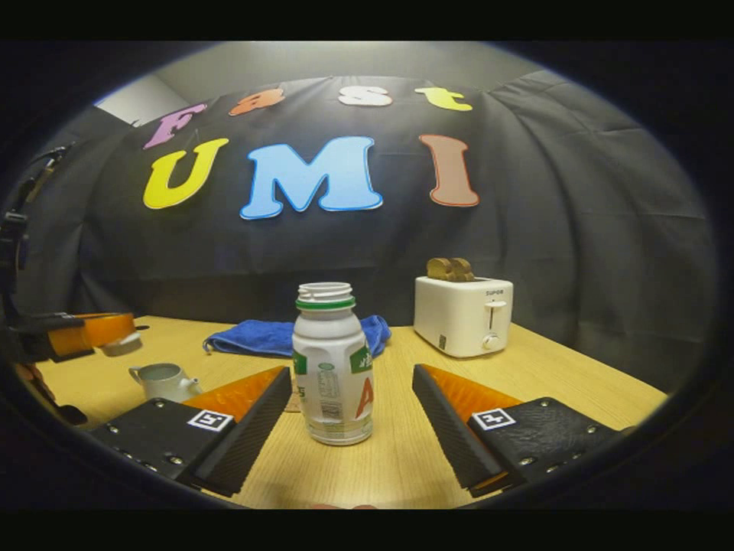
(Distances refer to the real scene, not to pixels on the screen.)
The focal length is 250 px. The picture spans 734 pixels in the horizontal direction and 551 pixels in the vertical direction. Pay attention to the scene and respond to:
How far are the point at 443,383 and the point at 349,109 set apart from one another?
815 mm

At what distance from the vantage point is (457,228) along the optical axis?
0.642 meters

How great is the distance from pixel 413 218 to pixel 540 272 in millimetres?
459

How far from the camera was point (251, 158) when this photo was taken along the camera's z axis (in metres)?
0.613

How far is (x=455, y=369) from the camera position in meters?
0.373

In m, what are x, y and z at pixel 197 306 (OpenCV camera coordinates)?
(-0.527, 0.099, 0.653)

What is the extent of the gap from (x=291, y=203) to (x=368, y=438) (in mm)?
616

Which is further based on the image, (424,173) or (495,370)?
(424,173)

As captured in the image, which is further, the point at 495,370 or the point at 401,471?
the point at 495,370

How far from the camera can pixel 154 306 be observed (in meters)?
0.611

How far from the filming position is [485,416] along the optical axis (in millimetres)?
73

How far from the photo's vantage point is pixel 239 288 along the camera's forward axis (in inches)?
25.30

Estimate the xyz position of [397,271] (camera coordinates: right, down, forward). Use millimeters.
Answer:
(78, -14, 639)

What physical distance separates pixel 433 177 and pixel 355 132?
0.259 m

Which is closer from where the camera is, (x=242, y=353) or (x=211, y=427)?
(x=211, y=427)

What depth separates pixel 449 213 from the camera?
0.638m

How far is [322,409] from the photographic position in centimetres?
18.0
